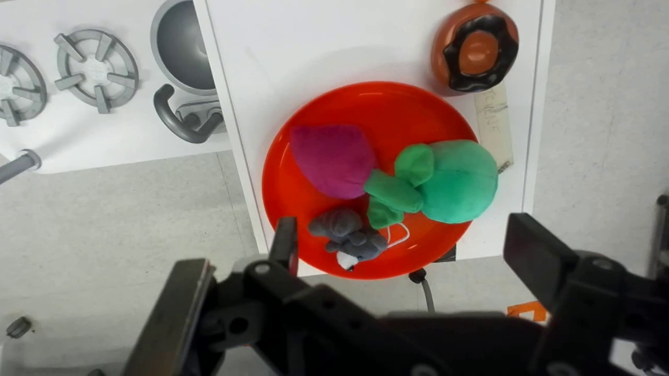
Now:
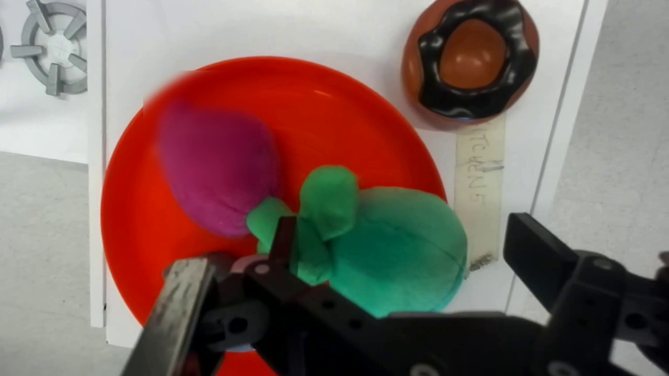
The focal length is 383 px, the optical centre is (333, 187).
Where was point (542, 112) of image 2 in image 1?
[527, 65]
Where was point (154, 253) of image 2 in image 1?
[299, 219]
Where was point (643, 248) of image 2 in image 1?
[633, 89]
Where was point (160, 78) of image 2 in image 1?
[274, 112]
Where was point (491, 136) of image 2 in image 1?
[496, 89]
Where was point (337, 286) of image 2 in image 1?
[428, 209]
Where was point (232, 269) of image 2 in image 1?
[357, 216]
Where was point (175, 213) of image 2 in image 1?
[305, 192]
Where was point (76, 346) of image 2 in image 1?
hidden
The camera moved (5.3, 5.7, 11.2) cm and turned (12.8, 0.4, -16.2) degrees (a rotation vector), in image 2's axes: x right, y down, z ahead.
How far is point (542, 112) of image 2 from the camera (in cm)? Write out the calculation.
In image 1: (527, 65)
Lens distortion: small
Corrected for the turn = (527, 65) rotated by (-12.8, -0.4, 16.2) degrees = (532, 209)
Shift in y = 209 - 112 = 97 px
Pixels from centre = 209 - 187 = 22 px
Depth = (focal length · move down - pixels from centre · move ahead) / shift = (383 · 5.7 - 22 · 11.2) / 97 = (2183.1 - 246.4) / 97 = 1936.7 / 97 = 20.0 cm
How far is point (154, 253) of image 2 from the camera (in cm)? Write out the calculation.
In image 1: (299, 219)
Lens distortion: small
Corrected for the turn = (299, 219) rotated by (-12.8, -0.4, 16.2) degrees = (275, 295)
Shift in x = 275 - 154 = 121 px
Pixels from centre = 275 - 333 = -58 px
Depth = (focal length · move right - pixels from centre · move ahead) / shift = (383 · 5.3 - (-58) · 11.2) / 121 = (2029.9 - (-649.6)) / 121 = 2679.5 / 121 = 22.1 cm
